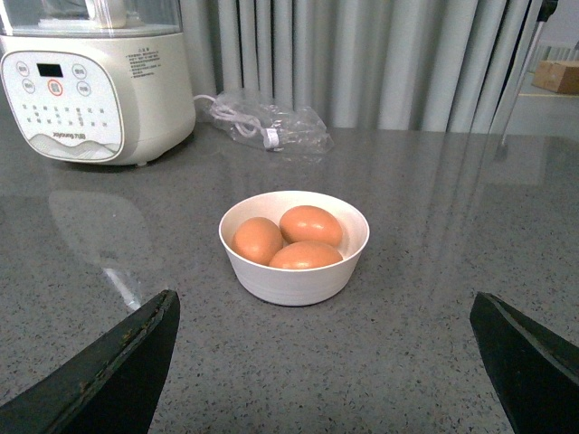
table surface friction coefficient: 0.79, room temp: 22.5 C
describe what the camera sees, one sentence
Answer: A white bowl holding brown eggs sits on a dark speckled table between two black gripper fingers, with a white appliance, a clear plastic bag and a pale curtain behind.
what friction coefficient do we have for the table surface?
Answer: The table surface friction coefficient is 0.79.
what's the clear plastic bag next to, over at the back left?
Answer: the white countertop appliance
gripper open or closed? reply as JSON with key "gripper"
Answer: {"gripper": "open"}
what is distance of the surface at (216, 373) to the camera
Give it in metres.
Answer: 0.224 m.
